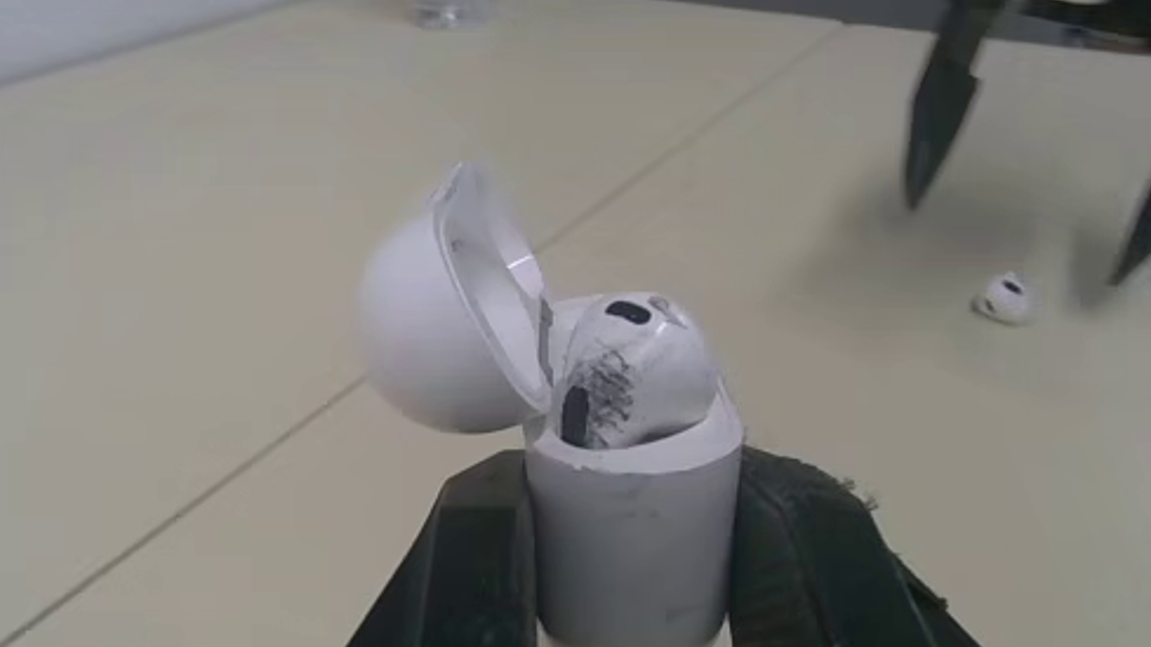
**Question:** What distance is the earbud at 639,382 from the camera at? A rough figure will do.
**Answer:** 8 cm.

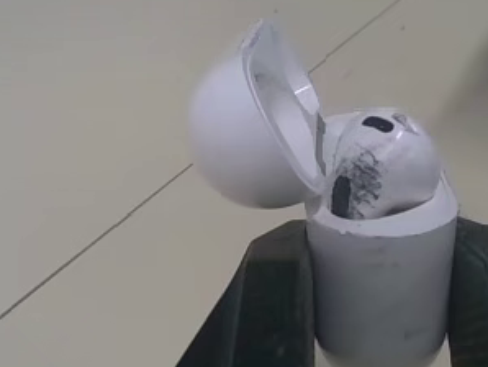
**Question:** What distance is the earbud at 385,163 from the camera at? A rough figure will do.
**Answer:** 8 cm.

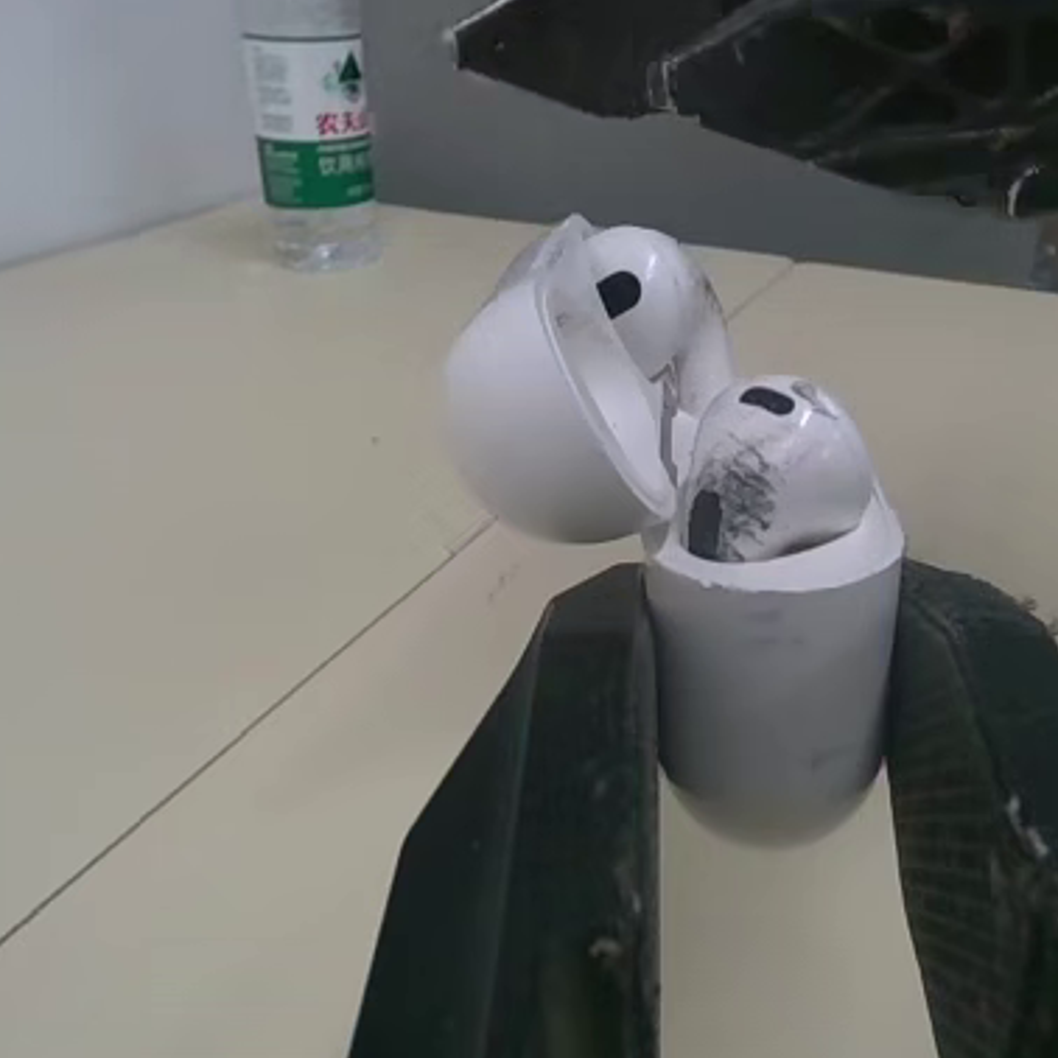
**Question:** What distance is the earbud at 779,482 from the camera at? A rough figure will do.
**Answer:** 8 cm.

